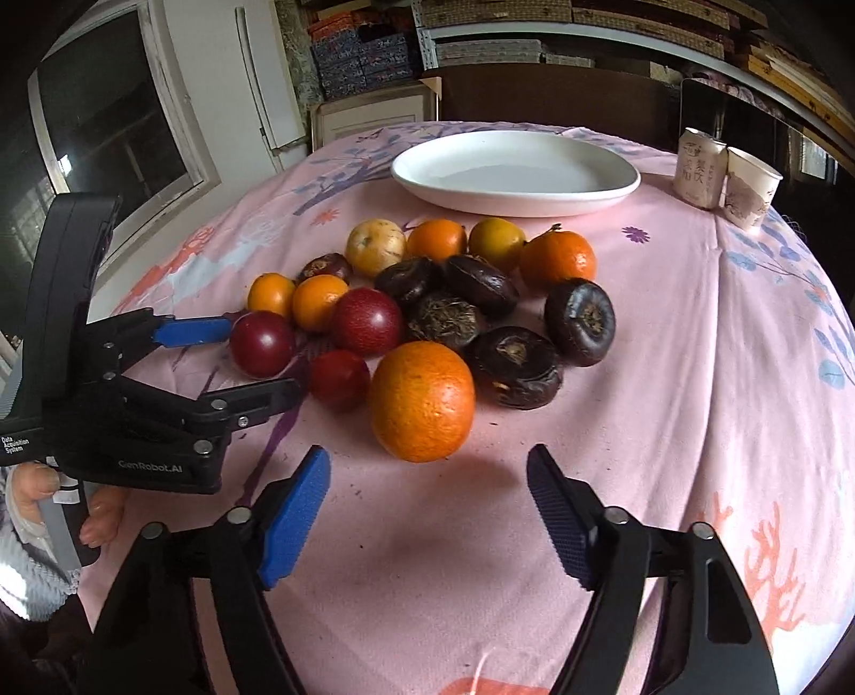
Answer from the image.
Seen from the camera, of the pink cloth and the white plate the further one is the white plate.
The width of the big orange at pixel <422, 389> is 0.039 metres.
From the lens, the dark brown fruit at pixel <580, 312> is about 0.142 metres away.
The range from the camera to the big orange at pixel <422, 389> is 0.112 metres.
